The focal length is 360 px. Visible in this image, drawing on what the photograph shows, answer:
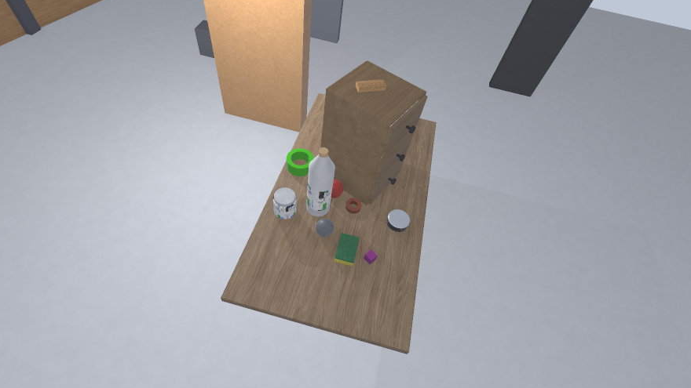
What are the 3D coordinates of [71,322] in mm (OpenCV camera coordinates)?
(-1265, 594, 1636)

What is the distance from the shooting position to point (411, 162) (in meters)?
1.568

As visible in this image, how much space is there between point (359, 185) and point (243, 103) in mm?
1489

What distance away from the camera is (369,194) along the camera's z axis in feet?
4.394

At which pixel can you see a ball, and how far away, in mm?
(324,227), 1240 mm

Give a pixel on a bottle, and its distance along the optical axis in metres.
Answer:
[319, 183], 1.181 metres

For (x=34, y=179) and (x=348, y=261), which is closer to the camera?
(x=348, y=261)

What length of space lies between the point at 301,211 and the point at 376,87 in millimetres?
528

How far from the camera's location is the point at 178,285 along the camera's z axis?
179.8 centimetres

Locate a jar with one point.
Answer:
(284, 203)

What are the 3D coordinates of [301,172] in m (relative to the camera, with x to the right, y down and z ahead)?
(-0.176, -0.086, 1.430)

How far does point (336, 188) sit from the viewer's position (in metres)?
1.350

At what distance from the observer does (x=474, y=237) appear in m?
2.199

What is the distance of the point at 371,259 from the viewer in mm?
1220

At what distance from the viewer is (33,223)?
1903mm

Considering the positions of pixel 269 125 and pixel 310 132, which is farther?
pixel 269 125

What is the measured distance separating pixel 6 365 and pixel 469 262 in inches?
89.45

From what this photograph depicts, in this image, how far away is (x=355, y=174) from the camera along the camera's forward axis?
131.9 centimetres

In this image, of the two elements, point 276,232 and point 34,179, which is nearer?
point 276,232

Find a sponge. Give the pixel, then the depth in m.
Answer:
(346,249), 1.235 m

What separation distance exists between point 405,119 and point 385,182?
322mm
